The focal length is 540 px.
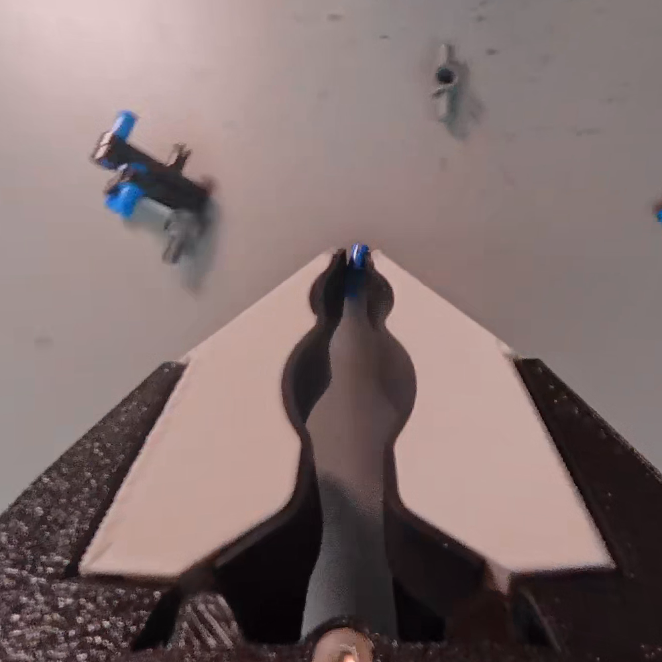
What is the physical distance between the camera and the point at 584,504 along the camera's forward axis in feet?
0.23

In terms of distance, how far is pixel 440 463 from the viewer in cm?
7.7

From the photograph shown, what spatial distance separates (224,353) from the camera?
0.327ft

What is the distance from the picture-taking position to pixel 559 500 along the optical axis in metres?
0.07

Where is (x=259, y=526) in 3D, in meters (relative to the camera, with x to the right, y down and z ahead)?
(-0.009, 0.024, 0.069)

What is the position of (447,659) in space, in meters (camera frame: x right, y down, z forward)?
(0.011, 0.031, 0.052)

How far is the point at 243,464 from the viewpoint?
7.8cm

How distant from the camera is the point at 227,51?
0.550 feet

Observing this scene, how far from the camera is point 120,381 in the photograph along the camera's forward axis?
0.16 meters

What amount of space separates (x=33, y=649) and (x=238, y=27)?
6.61 inches

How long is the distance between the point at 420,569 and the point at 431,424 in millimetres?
21

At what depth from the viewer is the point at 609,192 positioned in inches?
5.79
